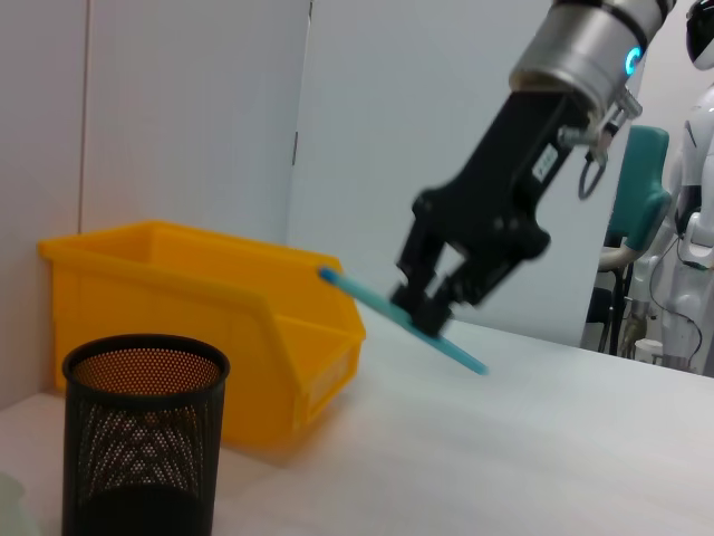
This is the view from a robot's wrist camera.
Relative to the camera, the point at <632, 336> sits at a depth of 2287 mm.
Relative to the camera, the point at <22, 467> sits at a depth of 430 mm.
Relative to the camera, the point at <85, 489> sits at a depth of 335 mm.
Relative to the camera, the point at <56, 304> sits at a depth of 512 mm.
